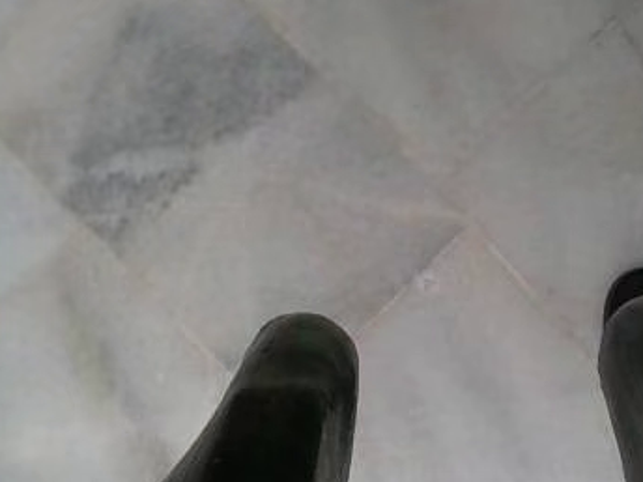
How far does the camera sit from the pale tiled floor at (387, 90)?
[A] 134.2 cm [B] 66.3 cm
-> B
Please estimate how far the spot at (228, 17) lies from the pale tiled floor at (387, 90).
[A] 15.8 cm [B] 23.7 cm
-> A
Quick one: the spot at (98, 481) or the spot at (509, 161), which is farther out from the camera?
[A] the spot at (98, 481) [B] the spot at (509, 161)
-> A
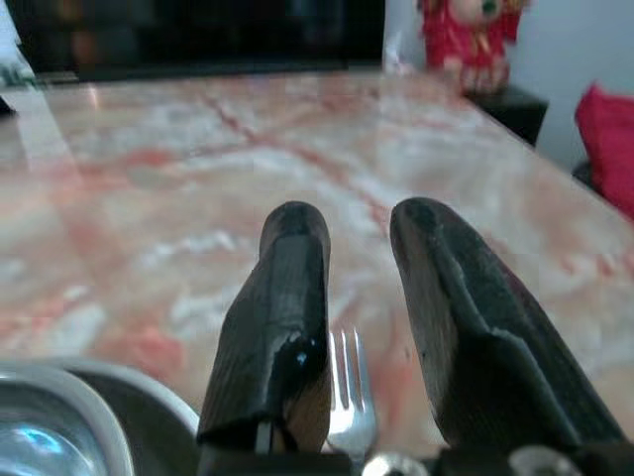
How far does the camera sit from the fork at (348, 397)?
[A] 12.6 cm [B] 18.9 cm [C] 28.5 cm
-> B
Please estimate how far the spot at (128, 406) lies from the spot at (331, 91).
[A] 58.7 cm [B] 94.3 cm
-> A
Quick one: the spot at (331, 91) or the spot at (189, 188), which is farther out from the camera?
[A] the spot at (189, 188) [B] the spot at (331, 91)
-> B
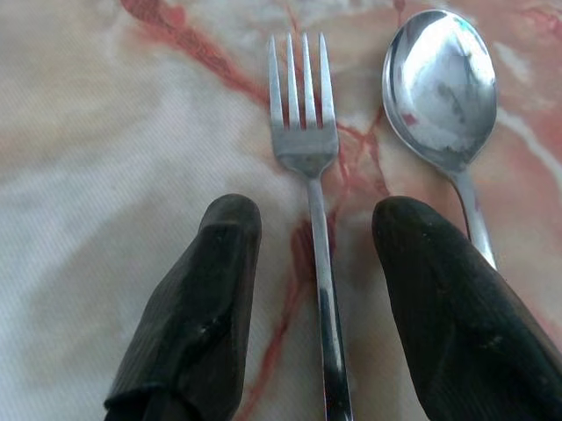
How far does the camera sit from the spot at (435, 223)?
[A] 14.1 cm [B] 25.0 cm [C] 8.0 cm [D] 44.3 cm
-> C
Please estimate how far the spot at (220, 174) lies from the spot at (380, 218).
[A] 0.9 cm [B] 1.7 cm [C] 3.0 cm [D] 5.3 cm
-> D
Quick one: the spot at (220, 174) or the spot at (238, 232), which is farther out from the camera?
[A] the spot at (238, 232) [B] the spot at (220, 174)
-> B
